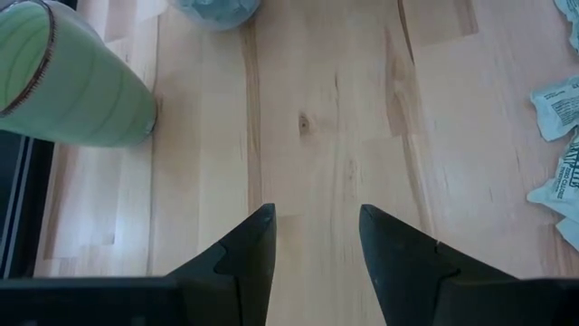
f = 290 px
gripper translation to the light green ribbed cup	15.4cm to the left; 3.1cm up; 9.9cm forward
